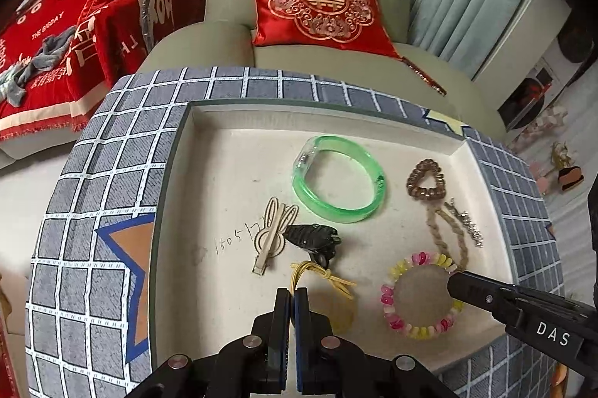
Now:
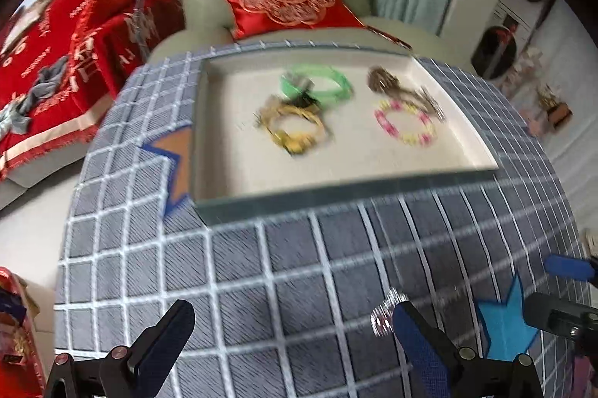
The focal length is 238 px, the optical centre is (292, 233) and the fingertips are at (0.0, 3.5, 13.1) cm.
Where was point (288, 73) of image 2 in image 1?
[304, 151]
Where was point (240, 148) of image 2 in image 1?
[218, 290]
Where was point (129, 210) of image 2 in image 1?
[89, 329]
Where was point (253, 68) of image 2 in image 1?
[259, 124]
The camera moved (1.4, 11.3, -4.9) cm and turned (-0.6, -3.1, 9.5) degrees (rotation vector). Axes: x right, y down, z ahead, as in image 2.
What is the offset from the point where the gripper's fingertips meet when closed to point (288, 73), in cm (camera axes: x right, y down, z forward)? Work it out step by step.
Match in image 1: (304, 151)
Lens distortion: too large to triangulate
Estimated depth ~ 21.9 cm
Right of the camera ~ -0.5 cm
Down from the camera ~ -17.6 cm
From the fingertips = (right, down, depth) - fingertips = (-0.5, -17.6, 21.9) - (0.0, 3.5, 13.1) = (-0.5, -21.1, 8.8) cm
Is that point where the fingertips would close? no
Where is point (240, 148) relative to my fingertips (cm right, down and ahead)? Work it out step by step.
Match in image 1: (218, 290)
Lens distortion: small
Corrected for the turn = (218, 290) rotated by (0.6, 3.1, -9.5) degrees = (242, 297)
Parallax in y = 297 - 148 = 149 px
Pixels from centre = 297 - 233 = 64 px
Depth = (focal length * move down - pixels from centre * move ahead) / parallax = (238 * 11.3 - 64 * (-4.9)) / 149 = (2689.4 - (-313.6)) / 149 = 3003 / 149 = 20.2 cm
Right of the camera ~ -4.7 cm
Down from the camera ~ -7.7 cm
From the fingertips = (right, down, depth) - fingertips = (-4.7, -7.7, 20.2) - (0.0, 3.5, 13.1) = (-4.7, -11.2, 7.1) cm
Is that point where the fingertips would close? no
